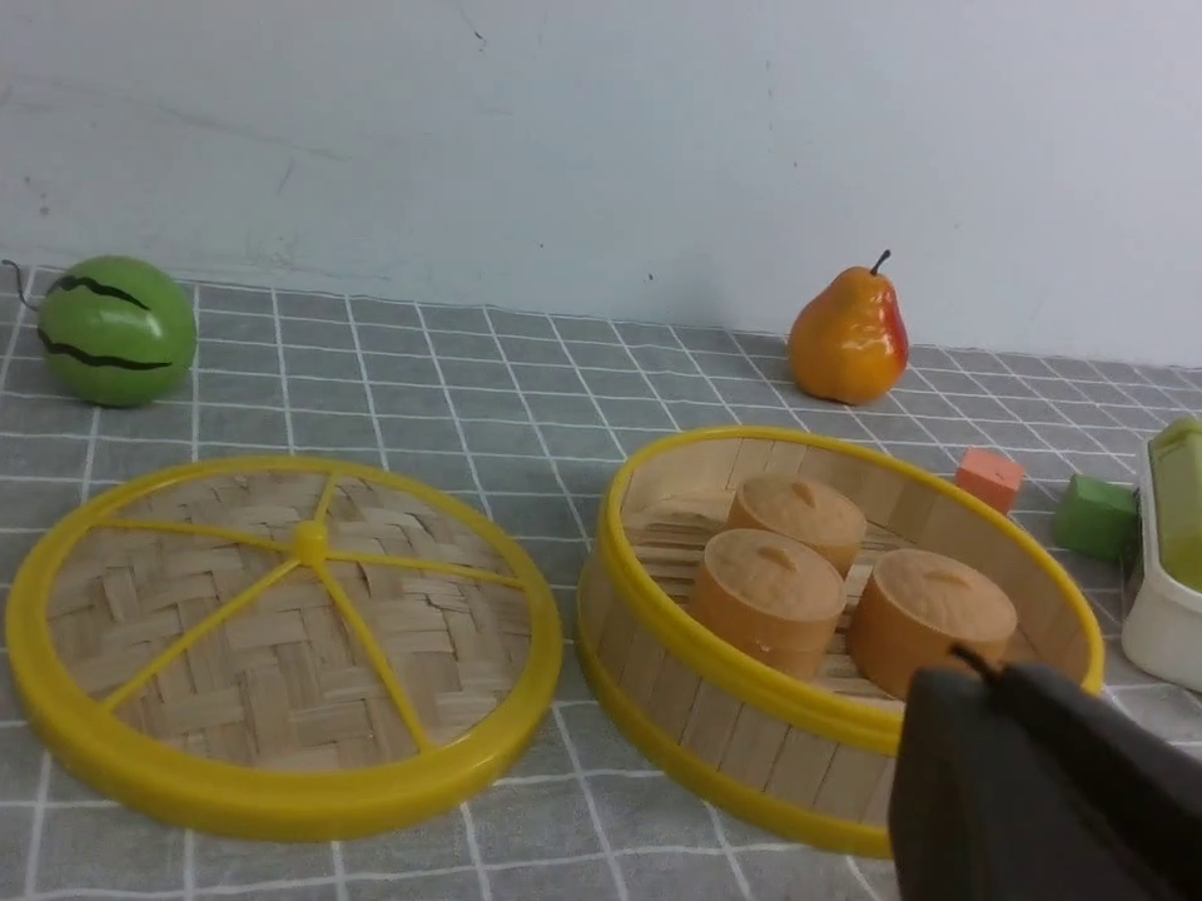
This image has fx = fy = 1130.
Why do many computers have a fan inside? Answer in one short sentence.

The fan moves air through the computer to keep its parts from overheating.

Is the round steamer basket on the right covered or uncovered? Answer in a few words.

Uncovered, with its top open

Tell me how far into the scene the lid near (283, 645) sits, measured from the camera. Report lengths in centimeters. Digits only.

42.4

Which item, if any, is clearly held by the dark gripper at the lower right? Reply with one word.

None

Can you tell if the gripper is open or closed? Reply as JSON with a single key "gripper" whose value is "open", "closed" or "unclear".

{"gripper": "unclear"}

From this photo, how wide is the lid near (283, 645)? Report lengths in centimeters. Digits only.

21.2

